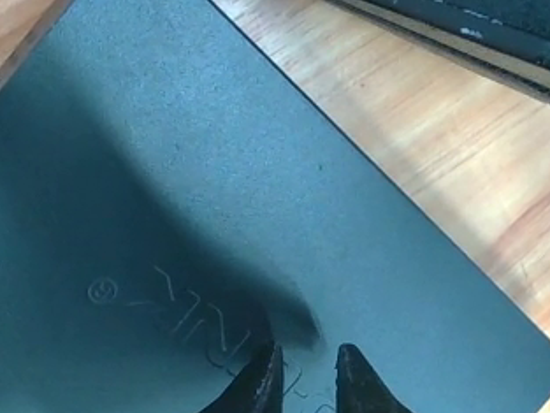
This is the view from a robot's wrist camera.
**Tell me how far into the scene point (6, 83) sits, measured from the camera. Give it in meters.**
0.114

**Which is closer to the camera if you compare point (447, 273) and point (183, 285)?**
point (183, 285)

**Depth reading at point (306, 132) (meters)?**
0.135

